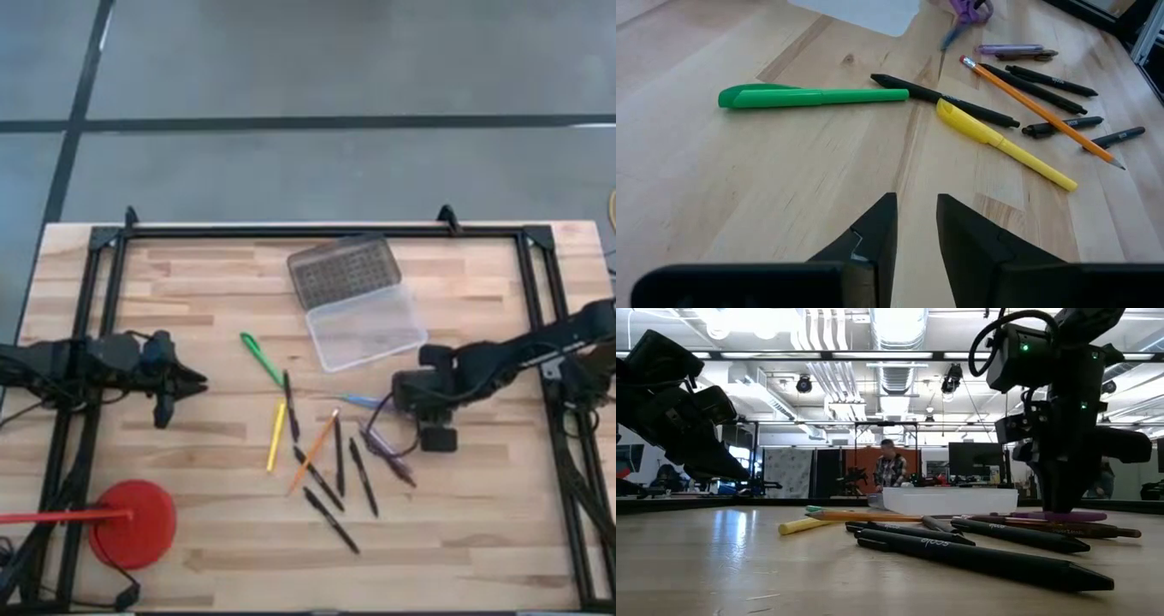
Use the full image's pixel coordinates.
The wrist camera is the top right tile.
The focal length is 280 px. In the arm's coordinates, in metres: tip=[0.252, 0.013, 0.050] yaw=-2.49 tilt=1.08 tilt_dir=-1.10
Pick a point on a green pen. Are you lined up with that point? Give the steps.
Green pen: pixel (813, 95)
Going straight down, the gripper lands at: (877, 257)
Gap right in the image ≈ -0.054 m
Gap up in the image ≈ 0.104 m
Image right, in the arm's axes = (cos(yaw), sin(yaw)) = (cos(-2.49), sin(-2.49)) = (-0.795, -0.606)
Image up, in the arm's axes = (-sin(yaw), cos(yaw)) = (0.606, -0.795)
Move = gap right × image right + gap up × image up = -0.054 × (-0.795, -0.606) + 0.104 × (0.606, -0.795) = (0.106, -0.050) m
Goal = tip + move = (0.252, 0.013) + (0.106, -0.050) = (0.358, -0.037) m
Length of the move = √(0.106² + (-0.050)²) = 0.117 m
Lined up (within 0.02 m)? 0.117 ≥ 0.02, so no
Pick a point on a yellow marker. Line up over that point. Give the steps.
Yellow marker: pixel (1006, 146)
Going straight down, the gripper lands at: (877, 257)
Gap right in the image ≈ 0.107 m
Gap up in the image ≈ 0.104 m
Image right, in the arm's axes = (cos(yaw), sin(yaw)) = (cos(-2.49), sin(-2.49)) = (-0.795, -0.606)
Image up, in the arm's axes = (-sin(yaw), cos(yaw)) = (0.606, -0.795)
Move = gap right × image right + gap up × image up = 0.107 × (-0.795, -0.606) + 0.104 × (0.606, -0.795) = (-0.022, -0.148) m
Goal = tip + move = (0.252, 0.013) + (-0.022, -0.148) = (0.230, -0.135) m
Length of the move = √((-0.022)² + (-0.148)²) = 0.150 m
Already lined up (within 0.02 m)? 0.150 ≥ 0.02, so no
